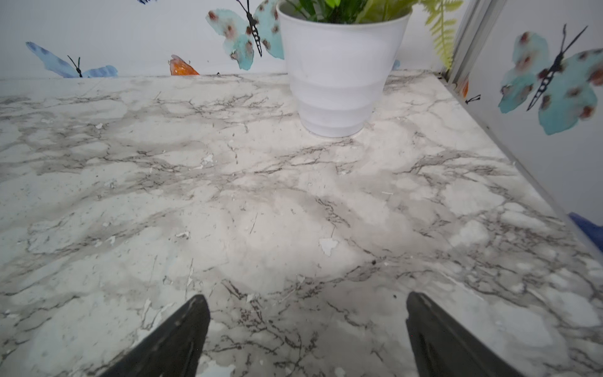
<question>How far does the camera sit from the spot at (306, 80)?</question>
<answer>20.9 centimeters.</answer>
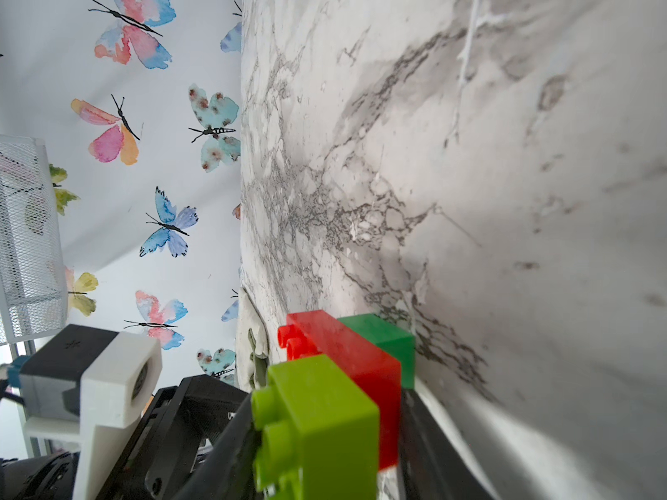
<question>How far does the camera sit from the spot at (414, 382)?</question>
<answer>11.1 centimeters.</answer>
